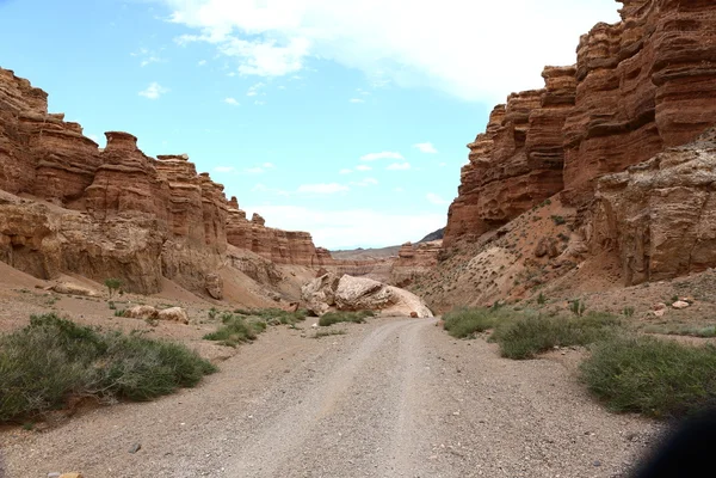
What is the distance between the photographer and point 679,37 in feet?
84.0

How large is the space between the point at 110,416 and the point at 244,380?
3.09 meters

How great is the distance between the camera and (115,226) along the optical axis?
35688mm

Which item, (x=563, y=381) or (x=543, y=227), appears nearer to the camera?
(x=563, y=381)

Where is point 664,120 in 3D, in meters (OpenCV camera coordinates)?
(17.42, -6.76, 26.08)

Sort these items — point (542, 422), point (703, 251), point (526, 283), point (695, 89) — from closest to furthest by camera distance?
point (542, 422), point (703, 251), point (695, 89), point (526, 283)

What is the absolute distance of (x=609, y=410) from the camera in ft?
20.1

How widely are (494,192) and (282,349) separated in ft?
132

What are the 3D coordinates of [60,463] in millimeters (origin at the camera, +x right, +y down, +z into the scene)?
(-3160, 2375, 4863)

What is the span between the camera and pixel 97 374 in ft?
23.5

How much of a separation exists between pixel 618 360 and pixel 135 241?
118ft

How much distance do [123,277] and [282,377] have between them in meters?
29.6

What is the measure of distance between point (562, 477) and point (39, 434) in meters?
6.02

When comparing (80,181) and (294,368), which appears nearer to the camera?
(294,368)

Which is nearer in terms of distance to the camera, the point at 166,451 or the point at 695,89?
the point at 166,451

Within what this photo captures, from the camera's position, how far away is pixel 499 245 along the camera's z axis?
40750 mm

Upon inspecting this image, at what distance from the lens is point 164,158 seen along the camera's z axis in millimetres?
53250

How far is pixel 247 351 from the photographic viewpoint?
45.1 ft

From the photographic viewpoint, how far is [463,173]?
6194cm

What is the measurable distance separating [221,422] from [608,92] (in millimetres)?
36779

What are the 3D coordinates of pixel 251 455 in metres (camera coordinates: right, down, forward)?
(-1.18, 2.39, 5.05)

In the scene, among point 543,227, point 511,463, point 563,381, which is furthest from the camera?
point 543,227

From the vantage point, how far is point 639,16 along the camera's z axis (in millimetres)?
33000
